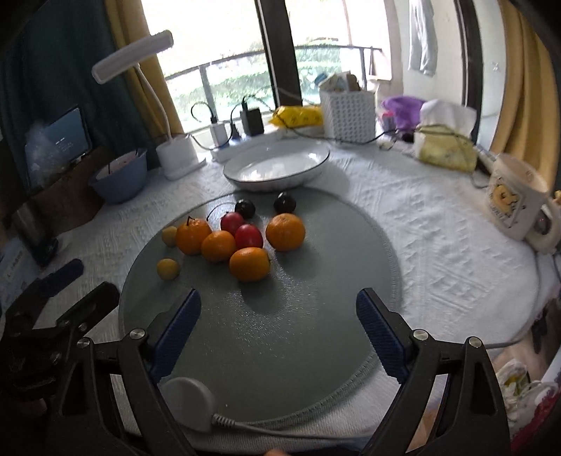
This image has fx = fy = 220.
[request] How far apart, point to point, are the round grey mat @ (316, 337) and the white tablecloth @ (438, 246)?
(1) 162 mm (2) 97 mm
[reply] 1
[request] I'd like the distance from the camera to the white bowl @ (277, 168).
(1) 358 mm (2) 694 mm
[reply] 1
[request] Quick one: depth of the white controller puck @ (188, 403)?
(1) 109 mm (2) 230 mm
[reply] 1
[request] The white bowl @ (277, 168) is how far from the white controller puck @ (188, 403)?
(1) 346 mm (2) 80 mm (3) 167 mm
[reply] 1
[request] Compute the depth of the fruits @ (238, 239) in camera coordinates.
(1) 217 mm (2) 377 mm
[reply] 1
